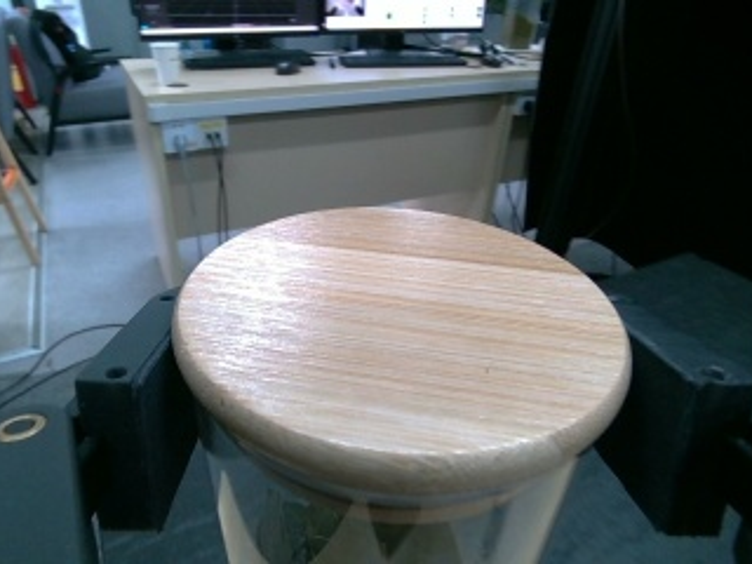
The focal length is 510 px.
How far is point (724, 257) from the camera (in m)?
1.117
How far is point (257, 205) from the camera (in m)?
1.501
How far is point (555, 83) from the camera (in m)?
1.330
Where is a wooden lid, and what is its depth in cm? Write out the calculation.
Location: (403, 351)
Edge pixels: (177, 357), (628, 357)
Size in the image = 628 - 177 = 451 px
True size ≈ 6.2 cm
Depth = focal length × true size / size in the image = 510 × 6.2 / 451 = 7.0 cm
